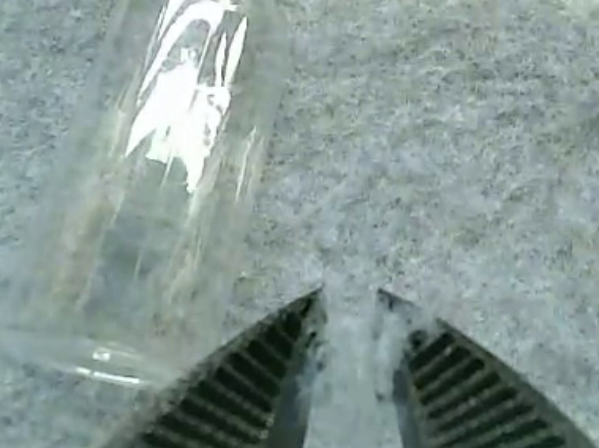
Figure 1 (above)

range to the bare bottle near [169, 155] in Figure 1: 7.3 inches
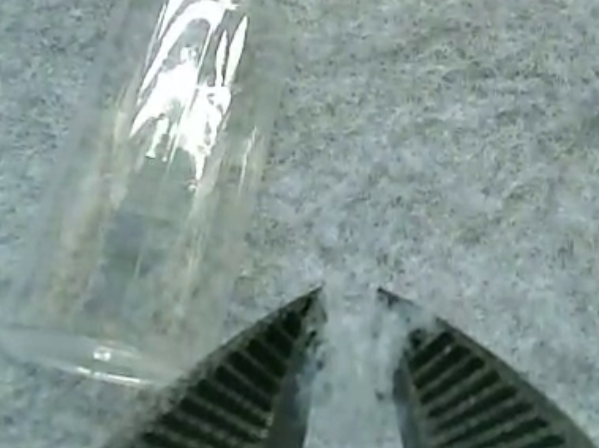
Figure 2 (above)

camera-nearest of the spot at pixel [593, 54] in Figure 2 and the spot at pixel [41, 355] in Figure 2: the spot at pixel [41, 355] in Figure 2
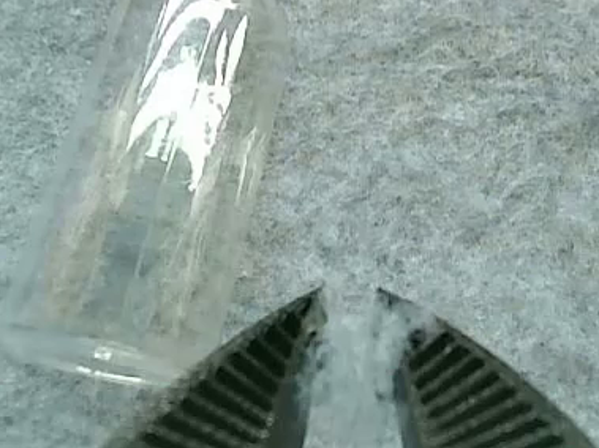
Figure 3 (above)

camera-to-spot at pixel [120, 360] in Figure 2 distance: 6.6 inches
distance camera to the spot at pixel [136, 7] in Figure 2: 7.9 inches
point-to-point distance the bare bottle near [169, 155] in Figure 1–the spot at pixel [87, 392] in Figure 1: 2.3 inches
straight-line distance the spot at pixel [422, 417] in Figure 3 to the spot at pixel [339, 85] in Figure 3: 4.4 inches
